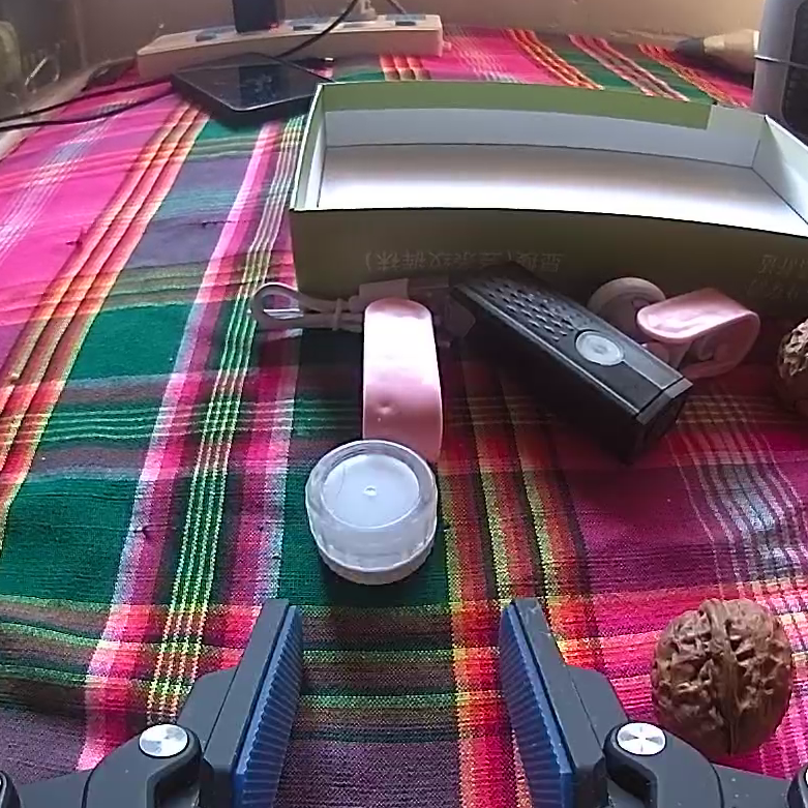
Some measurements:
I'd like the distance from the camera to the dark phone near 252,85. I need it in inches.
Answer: Somewhere near 13.9 in.
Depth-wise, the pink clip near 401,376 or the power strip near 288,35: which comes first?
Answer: The pink clip is in front.
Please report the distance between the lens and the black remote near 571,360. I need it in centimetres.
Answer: 15.0 cm or so.
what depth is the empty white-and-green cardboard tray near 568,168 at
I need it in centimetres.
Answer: Estimated at 27.3 cm.
